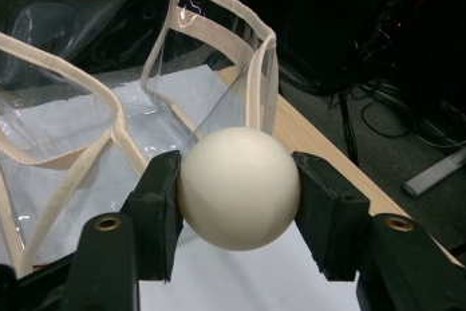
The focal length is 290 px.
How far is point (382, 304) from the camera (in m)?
0.064
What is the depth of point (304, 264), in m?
0.313
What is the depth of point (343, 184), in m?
0.079
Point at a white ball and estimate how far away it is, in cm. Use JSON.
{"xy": [239, 177], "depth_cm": 8.5}
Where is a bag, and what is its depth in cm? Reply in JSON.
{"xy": [71, 128], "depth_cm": 39.0}
